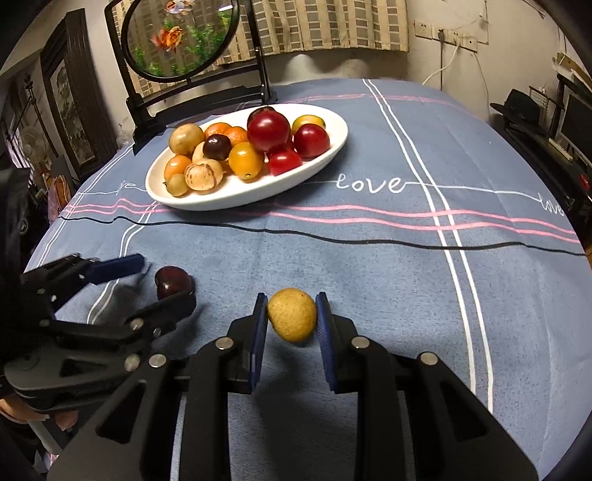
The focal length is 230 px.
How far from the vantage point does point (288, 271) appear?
157mm

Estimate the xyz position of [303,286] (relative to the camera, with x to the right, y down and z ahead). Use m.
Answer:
(0.005, 0.030, 0.147)

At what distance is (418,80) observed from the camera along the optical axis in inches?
29.64

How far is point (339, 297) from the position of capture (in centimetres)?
13.8

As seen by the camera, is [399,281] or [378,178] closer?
[399,281]

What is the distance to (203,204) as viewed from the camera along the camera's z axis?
175 mm

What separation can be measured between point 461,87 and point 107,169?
1.40m

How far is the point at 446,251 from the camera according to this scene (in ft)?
0.46

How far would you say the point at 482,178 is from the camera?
6.99 inches

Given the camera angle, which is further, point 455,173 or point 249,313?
point 455,173

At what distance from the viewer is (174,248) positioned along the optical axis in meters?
0.19

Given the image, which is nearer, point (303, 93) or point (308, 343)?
point (308, 343)

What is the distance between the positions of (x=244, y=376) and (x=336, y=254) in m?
0.11

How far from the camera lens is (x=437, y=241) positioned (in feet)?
0.49

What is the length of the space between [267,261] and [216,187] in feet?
0.39

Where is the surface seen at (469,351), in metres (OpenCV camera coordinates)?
(0.105, 0.067, 0.096)

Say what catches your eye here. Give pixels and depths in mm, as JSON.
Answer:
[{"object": "yellow fruit", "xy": [291, 314], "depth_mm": 108}]

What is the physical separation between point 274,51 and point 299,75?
19.4 centimetres
